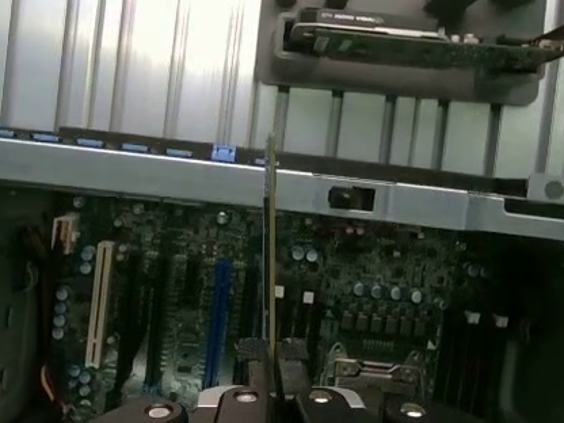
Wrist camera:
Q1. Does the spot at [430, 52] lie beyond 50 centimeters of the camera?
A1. no

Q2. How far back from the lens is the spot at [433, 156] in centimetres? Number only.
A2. 40.5

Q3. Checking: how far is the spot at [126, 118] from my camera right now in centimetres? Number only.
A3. 37.7

